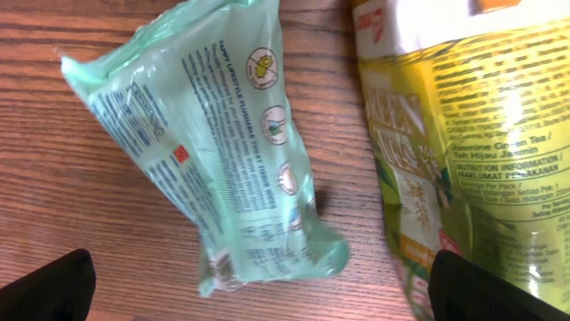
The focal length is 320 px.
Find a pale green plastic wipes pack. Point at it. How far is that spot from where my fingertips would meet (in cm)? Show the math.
Where the fingertips would meet: pixel (253, 269), depth: about 9.5 cm
Pale green plastic wipes pack: pixel (181, 94), depth: about 10.8 cm
Forward = object depth - fingertip depth = 10.8 - 9.5 = 1.3 cm
Right of the fingertips: about -2.4 cm
Down from the fingertips: about -5.5 cm
Total distance = sqrt(forward^2 + right^2 + down^2) = sqrt(1.3^2 + (-2.4)^2 + (-5.5)^2) = 6.1 cm
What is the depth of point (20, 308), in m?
0.07
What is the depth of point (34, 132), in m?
0.16
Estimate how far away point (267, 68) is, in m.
0.10
